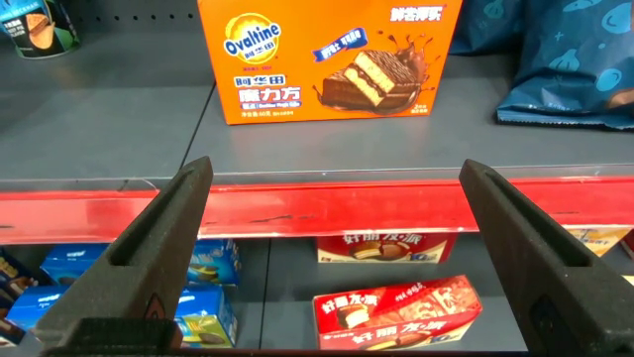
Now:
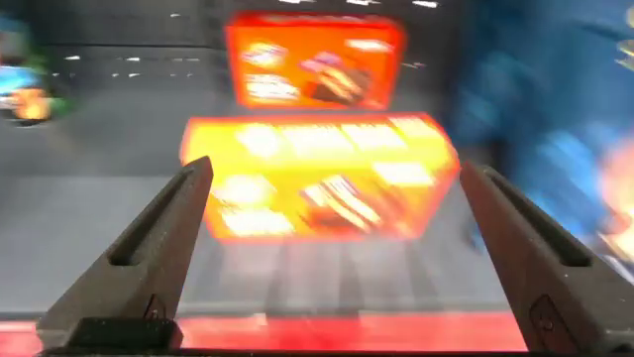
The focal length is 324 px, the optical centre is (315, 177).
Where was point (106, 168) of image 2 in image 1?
[107, 82]
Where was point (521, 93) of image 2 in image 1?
out of view
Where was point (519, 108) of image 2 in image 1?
out of view
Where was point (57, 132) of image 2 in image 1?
[61, 60]
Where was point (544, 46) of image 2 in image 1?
out of view
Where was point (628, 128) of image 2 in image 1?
out of view
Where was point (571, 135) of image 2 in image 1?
out of view
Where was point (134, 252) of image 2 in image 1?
on the gripper
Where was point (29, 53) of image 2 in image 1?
out of view
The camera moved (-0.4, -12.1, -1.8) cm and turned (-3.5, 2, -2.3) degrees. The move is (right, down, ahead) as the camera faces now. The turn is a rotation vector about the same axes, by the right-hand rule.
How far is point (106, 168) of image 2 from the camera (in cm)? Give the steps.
Match in image 1: (107, 82)
Lens distortion: small
With the camera's turn undone = (107, 82) rotated by (3.5, -2, 2.3) degrees = (91, 49)
Parallax in y = 49 - 168 = -119 px
Pixels from centre = 49 - 177 = -128 px
Depth = (focal length · move down - pixels from centre · move ahead) / parallax = (324 · (-12.1) - (-128) · (-1.8)) / (-119) = (-3920.4 - 230.4) / (-119) = -4150.8 / (-119) = 34.9 cm
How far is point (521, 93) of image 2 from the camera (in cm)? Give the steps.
Match in image 1: out of view, so can't triangulate
Depth ≈ 30.3 cm
